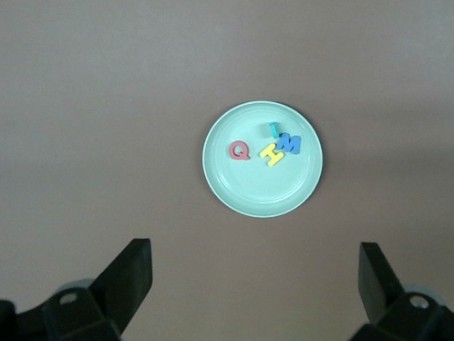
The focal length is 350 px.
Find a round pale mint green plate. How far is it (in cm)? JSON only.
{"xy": [258, 190], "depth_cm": 61.9}
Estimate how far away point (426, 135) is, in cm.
60.5
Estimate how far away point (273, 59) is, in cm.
59.0
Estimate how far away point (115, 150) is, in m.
0.616
